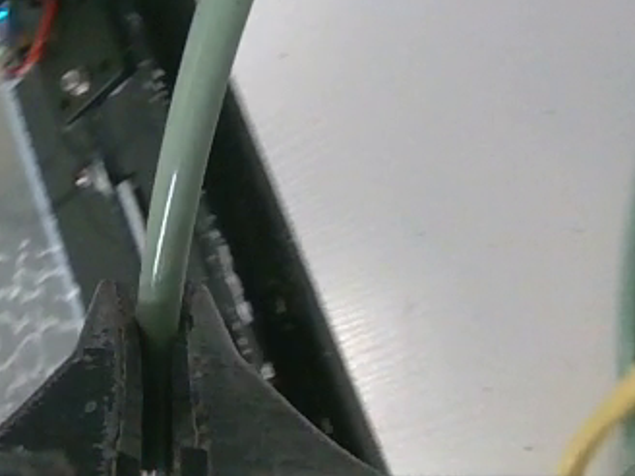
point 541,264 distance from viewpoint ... 307 mm
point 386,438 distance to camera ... 356 mm
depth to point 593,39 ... 287 mm
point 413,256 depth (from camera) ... 337 mm
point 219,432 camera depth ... 82 mm
